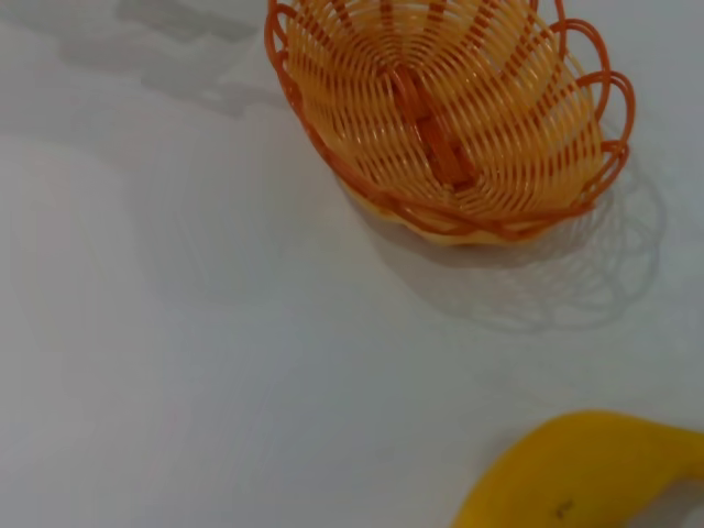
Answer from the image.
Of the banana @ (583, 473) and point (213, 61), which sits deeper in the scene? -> point (213, 61)
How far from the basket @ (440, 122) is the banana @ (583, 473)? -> 16.5 cm
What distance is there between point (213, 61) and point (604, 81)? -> 18.6 cm
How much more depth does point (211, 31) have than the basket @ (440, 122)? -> 5.1 cm
